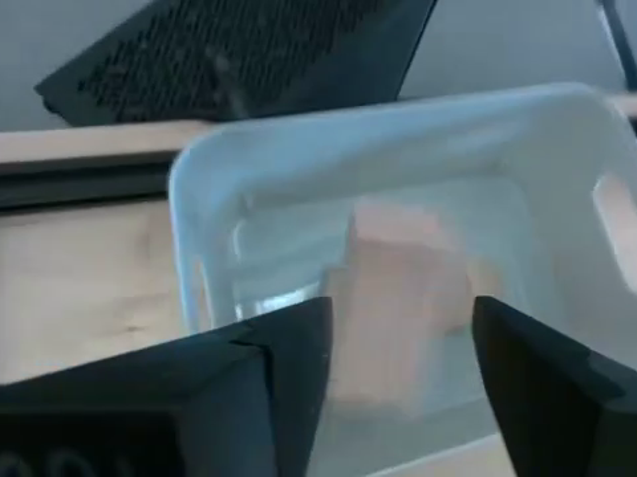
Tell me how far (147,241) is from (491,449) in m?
0.209

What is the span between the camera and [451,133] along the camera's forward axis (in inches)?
7.91

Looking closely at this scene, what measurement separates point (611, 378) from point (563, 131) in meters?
0.175

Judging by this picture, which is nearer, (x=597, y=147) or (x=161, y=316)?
(x=597, y=147)

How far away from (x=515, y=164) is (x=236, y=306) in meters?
0.173

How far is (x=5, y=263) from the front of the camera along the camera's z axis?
0.223 m

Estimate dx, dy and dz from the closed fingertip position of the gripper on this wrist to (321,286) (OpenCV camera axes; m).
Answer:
(-0.020, 0.005, 0.117)

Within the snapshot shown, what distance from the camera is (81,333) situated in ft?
0.713

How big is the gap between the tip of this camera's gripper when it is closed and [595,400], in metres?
0.055

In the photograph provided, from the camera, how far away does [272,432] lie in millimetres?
61

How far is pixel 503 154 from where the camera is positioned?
0.750 ft

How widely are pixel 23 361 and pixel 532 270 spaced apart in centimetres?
26.6

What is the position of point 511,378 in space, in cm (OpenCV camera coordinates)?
(3.7, 2.7, 8.0)

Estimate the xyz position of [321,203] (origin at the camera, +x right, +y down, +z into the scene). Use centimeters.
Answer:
(0.2, -1.9, 24.0)

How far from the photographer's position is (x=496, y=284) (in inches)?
9.17

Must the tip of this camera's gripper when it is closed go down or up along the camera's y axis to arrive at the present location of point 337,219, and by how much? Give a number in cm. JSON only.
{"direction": "up", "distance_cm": 3.1}

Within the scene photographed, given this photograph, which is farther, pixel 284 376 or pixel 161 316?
pixel 161 316

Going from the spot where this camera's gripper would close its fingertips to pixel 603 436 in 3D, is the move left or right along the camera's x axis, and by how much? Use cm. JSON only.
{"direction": "right", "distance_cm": 1.6}

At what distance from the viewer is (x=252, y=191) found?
210 millimetres

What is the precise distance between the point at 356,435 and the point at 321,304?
0.425 ft

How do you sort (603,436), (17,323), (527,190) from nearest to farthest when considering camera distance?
(603,436) < (17,323) < (527,190)

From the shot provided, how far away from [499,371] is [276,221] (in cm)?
16.3

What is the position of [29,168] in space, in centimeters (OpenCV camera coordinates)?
(-14.2, -3.4, 22.8)

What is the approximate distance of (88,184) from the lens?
0.758 ft

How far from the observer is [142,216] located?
23.5cm

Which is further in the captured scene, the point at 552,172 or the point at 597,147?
the point at 552,172

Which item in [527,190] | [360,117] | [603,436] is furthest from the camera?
[527,190]
